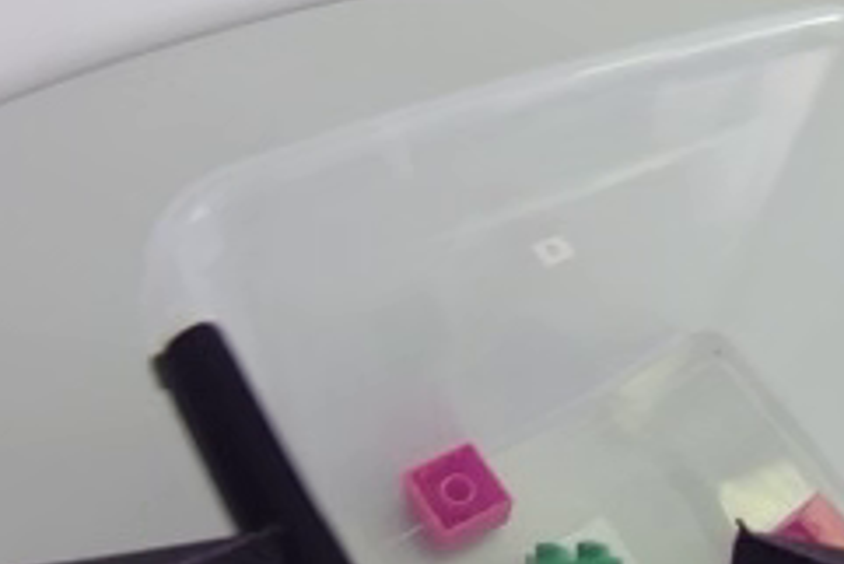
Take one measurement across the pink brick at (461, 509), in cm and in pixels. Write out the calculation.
True size ≈ 3.7 cm
Opposite edges: (435, 455), (477, 540)
Size in pixels = sqrt((477 - 435)^2 + (540 - 455)^2) = 95 px
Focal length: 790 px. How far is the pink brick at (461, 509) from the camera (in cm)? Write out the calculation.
Distance = focal length * true size / size in pixels = 790 * 3.7 / 95 = 30.8 cm
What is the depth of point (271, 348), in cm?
21.3
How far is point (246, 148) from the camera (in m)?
0.425
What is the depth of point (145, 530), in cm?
29.5
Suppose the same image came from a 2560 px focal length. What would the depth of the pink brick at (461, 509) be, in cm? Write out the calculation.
Distance = focal length * true size / size in pixels = 2560 * 3.7 / 95 = 99.7 cm
